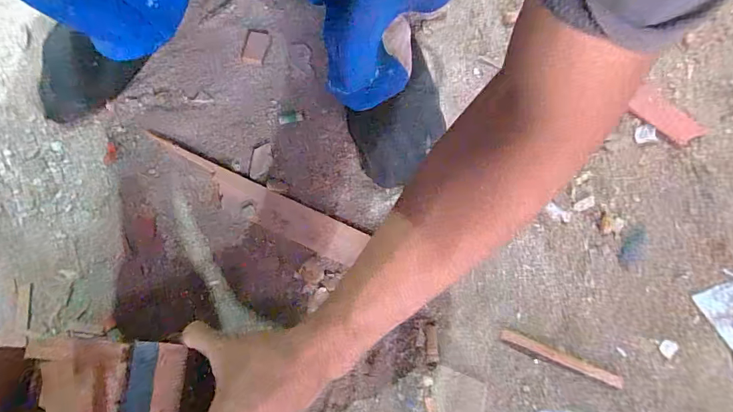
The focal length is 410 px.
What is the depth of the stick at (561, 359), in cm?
37.5
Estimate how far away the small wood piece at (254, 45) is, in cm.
45.4
